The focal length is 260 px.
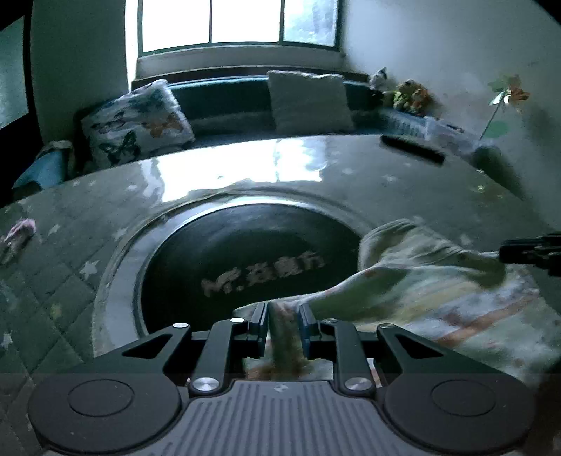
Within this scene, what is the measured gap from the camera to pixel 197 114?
1.487m

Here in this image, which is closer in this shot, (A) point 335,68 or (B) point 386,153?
(B) point 386,153

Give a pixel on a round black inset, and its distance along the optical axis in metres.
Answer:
(245, 259), 0.241 metres

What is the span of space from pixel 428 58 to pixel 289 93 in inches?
44.82

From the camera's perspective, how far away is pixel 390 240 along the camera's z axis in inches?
9.44

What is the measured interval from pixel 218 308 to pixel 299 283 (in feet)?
0.237

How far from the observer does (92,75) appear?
3.580 ft

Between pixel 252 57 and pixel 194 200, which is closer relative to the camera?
pixel 194 200

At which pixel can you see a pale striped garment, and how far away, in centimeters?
(438, 291), 17.6 centimeters

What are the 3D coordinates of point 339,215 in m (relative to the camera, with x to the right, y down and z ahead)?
(0.065, -0.035, 0.297)

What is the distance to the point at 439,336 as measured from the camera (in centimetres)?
14.6

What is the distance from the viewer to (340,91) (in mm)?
1632

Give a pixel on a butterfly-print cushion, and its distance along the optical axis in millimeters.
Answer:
[137,119], 1170 millimeters

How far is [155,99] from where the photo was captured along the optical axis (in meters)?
1.208

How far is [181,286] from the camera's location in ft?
0.699

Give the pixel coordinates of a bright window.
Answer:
(238,21)

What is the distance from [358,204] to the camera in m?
0.320

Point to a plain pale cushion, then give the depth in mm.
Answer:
[309,100], 1600 mm

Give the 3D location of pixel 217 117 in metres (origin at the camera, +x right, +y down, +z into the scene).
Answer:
(-0.438, -0.857, 1.551)

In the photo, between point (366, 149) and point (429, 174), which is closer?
point (429, 174)

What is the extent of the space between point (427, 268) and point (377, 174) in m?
0.249

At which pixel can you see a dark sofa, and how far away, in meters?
(224, 102), 1.510 meters

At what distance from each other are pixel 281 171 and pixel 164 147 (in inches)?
45.93
